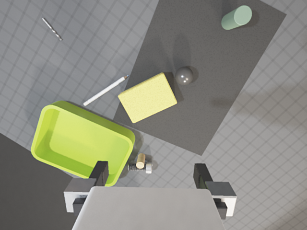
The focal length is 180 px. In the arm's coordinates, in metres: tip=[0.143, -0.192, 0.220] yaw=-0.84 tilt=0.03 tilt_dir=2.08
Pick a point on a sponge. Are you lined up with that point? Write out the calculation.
Sponge: at (147, 97)
Spot straight below the gripper: (156, 101)
Offset right in the image ≈ -0.018 m
Offset up in the image ≈ 0.008 m
Image right, in the arm's axes = (cos(yaw), sin(yaw)) = (cos(-0.84), sin(-0.84)) = (0.667, -0.745)
Image up, in the arm's axes = (-sin(yaw), cos(yaw)) = (0.745, 0.667)
Move = offset right × image right + offset up × image up = -0.018 × (0.667, -0.745) + 0.008 × (0.745, 0.667) = (-0.006, 0.019) m
Goal = tip + move = (0.143, -0.192) + (-0.006, 0.019) = (0.137, -0.173) m
Distance to move = √((-0.006)² + 0.019²) = 0.01992 m
Lined up (within 0.02 m)? 0.01992 < 0.02, so yes
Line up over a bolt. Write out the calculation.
Bolt: at (145, 167)
Spot straight below the gripper: (156, 101)
Offset right in the image ≈ -0.020 m
Offset up in the image ≈ -0.182 m
Image right, in the arm's axes = (cos(yaw), sin(yaw)) = (cos(-0.84), sin(-0.84)) = (0.667, -0.745)
Image up, in the arm's axes = (-sin(yaw), cos(yaw)) = (0.745, 0.667)
Move = offset right × image right + offset up × image up = -0.020 × (0.667, -0.745) + (-0.182) × (0.745, 0.667) = (-0.149, -0.106) m
Goal = tip + move = (0.143, -0.192) + (-0.149, -0.106) = (-0.006, -0.298) m
Distance to move = √((-0.149)² + (-0.106)²) = 0.183 m
Lined up before the move (within 0.02 m)? 0.183 ≥ 0.02, so no
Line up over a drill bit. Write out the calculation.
Drill bit: at (51, 28)
Spot straight below the gripper: (156, 101)
Offset right in the image ≈ -0.230 m
Offset up in the image ≈ 0.147 m
Image right, in the arm's axes = (cos(yaw), sin(yaw)) = (cos(-0.84), sin(-0.84)) = (0.667, -0.745)
Image up, in the arm's axes = (-sin(yaw), cos(yaw)) = (0.745, 0.667)
Move = offset right × image right + offset up × image up = -0.230 × (0.667, -0.745) + 0.147 × (0.745, 0.667) = (-0.044, 0.269) m
Goal = tip + move = (0.143, -0.192) + (-0.044, 0.269) = (0.099, 0.077) m
Distance to move = √((-0.044)² + 0.269²) = 0.273 m
Lined up before the move (within 0.02 m)? 0.273 ≥ 0.02, so no
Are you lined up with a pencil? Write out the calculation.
Pencil: at (105, 90)
Spot straight below the gripper: (156, 101)
Offset right in the image ≈ -0.119 m
Offset up in the image ≈ 0.015 m
Image right, in the arm's axes = (cos(yaw), sin(yaw)) = (cos(-0.84), sin(-0.84)) = (0.667, -0.745)
Image up, in the arm's axes = (-sin(yaw), cos(yaw)) = (0.745, 0.667)
Move = offset right × image right + offset up × image up = -0.119 × (0.667, -0.745) + 0.015 × (0.745, 0.667) = (-0.068, 0.099) m
Goal = tip + move = (0.143, -0.192) + (-0.068, 0.099) = (0.075, -0.093) m
Distance to move = √((-0.068)² + 0.099²) = 0.120 m
Lined up (within 0.02 m)? 0.120 ≥ 0.02, so no
